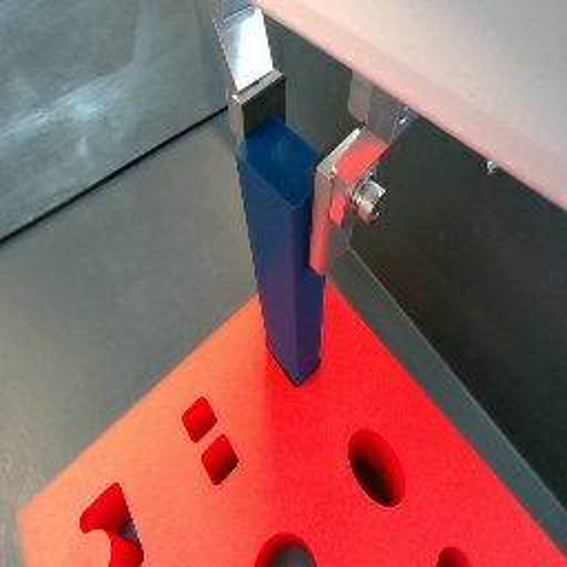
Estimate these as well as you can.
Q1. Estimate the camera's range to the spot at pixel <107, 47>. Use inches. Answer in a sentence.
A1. From where the picture was taken, the spot at pixel <107, 47> is about 16.0in away.

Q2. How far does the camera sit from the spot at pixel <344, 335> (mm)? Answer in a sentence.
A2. The z-distance from the camera to the spot at pixel <344, 335> is 249mm.

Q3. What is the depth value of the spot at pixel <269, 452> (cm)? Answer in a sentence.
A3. Looking through the camera, the spot at pixel <269, 452> is about 21.7cm away.

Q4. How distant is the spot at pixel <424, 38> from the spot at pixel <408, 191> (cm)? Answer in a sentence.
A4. As the crow flies, the spot at pixel <408, 191> to the spot at pixel <424, 38> is 22.2cm.

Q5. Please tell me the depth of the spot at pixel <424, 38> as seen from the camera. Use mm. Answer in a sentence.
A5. The spot at pixel <424, 38> is at a depth of 66mm.

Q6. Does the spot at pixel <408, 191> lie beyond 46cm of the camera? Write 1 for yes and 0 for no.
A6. 0

